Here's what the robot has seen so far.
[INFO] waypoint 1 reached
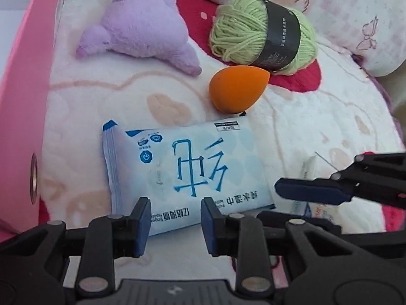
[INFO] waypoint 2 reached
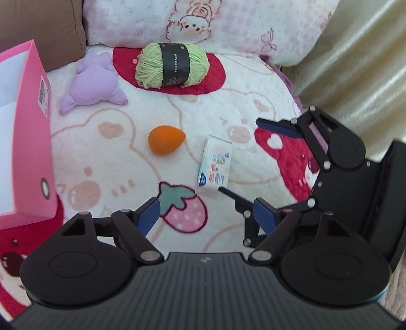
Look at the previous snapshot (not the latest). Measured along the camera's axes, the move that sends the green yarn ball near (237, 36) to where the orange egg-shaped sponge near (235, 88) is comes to 11 mm to the left, 56 mm down and 31 mm back.
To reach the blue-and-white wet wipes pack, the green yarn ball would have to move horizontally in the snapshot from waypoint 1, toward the left.
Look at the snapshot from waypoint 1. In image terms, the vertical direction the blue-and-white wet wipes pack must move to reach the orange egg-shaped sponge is up.
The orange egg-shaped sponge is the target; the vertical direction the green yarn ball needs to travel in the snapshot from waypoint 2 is down.
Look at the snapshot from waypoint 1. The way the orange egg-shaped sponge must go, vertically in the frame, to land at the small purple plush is up.
